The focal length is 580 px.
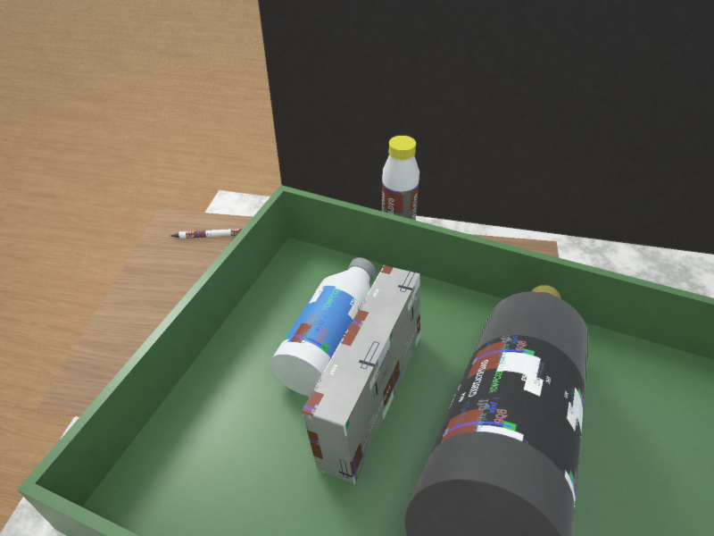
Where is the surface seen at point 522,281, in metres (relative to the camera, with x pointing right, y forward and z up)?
(0.177, 0.617, -0.015)

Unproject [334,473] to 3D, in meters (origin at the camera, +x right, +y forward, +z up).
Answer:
(-0.020, 0.494, -0.176)

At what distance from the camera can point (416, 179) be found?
0.665m

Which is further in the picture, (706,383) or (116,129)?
(116,129)

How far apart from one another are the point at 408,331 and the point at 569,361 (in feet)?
0.562

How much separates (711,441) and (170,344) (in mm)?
502

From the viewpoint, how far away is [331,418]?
1.427 feet

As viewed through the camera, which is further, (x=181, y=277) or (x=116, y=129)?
(x=116, y=129)

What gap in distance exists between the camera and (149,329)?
623 millimetres

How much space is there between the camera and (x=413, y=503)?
318 millimetres

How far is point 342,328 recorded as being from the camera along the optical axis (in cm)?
55.1

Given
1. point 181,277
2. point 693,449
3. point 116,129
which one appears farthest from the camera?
point 116,129

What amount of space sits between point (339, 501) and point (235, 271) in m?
0.261

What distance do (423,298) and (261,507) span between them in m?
0.280

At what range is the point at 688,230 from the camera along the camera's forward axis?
3.217 feet

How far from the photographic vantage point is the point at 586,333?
1.567ft

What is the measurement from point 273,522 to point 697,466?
369 mm

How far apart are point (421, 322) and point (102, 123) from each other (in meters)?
2.382

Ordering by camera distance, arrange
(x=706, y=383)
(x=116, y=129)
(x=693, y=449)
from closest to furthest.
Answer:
(x=693, y=449) < (x=706, y=383) < (x=116, y=129)

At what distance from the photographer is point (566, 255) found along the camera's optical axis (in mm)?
699

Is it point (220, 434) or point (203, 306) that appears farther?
point (203, 306)

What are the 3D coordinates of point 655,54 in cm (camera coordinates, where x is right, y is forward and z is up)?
(41.3, 79.7, 29.5)

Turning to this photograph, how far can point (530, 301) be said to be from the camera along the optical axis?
0.474 m
